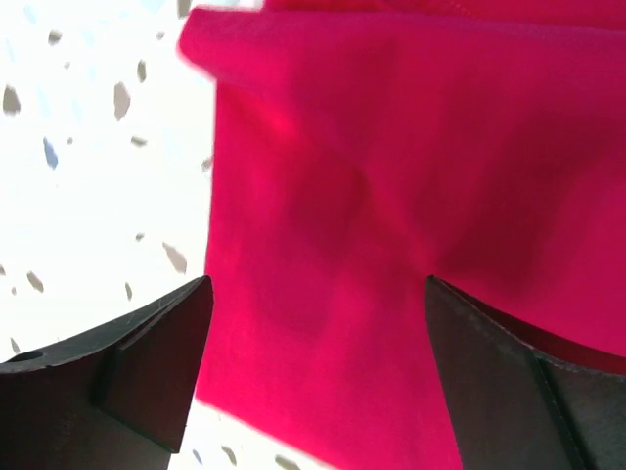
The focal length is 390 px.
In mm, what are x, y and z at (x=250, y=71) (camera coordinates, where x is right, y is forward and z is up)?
(-26, 144, 63)

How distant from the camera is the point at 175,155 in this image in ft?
0.659

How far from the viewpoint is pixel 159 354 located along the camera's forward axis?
0.103 metres

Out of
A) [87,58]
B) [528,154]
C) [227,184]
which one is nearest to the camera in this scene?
[528,154]

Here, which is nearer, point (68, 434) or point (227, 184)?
point (68, 434)

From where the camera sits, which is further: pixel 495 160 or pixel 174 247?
pixel 174 247

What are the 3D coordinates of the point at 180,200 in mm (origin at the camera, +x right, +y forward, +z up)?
(-77, 210, 22)

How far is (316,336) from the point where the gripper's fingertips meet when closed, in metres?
0.029

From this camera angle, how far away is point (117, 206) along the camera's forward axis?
0.229m

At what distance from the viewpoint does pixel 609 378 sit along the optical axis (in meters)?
0.055

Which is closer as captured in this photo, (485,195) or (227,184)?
(485,195)

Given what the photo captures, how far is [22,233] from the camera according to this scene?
274 millimetres

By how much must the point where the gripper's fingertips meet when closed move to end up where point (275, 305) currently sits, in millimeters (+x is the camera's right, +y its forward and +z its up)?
(-19, 21, -11)

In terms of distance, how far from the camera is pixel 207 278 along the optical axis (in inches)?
5.74

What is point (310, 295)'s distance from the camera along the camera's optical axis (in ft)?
0.534

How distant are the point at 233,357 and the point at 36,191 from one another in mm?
185

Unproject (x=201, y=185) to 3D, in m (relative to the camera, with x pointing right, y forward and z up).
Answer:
(-0.062, 0.201, 0.029)

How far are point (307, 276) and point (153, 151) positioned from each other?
0.115 meters

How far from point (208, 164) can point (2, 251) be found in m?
0.215

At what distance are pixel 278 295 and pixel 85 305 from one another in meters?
0.187

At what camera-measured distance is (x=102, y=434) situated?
76mm

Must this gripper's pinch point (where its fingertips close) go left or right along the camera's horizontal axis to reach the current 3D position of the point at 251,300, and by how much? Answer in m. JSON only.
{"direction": "left", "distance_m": 0.030}

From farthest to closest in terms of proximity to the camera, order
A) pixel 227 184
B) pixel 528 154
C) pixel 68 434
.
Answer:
pixel 227 184 > pixel 528 154 > pixel 68 434

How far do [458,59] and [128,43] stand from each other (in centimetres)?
16.0

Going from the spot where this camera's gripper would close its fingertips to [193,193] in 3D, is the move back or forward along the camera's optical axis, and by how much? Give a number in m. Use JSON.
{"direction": "forward", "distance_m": 0.056}

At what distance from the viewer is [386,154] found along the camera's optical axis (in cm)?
13.3

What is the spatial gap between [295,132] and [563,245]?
100 millimetres
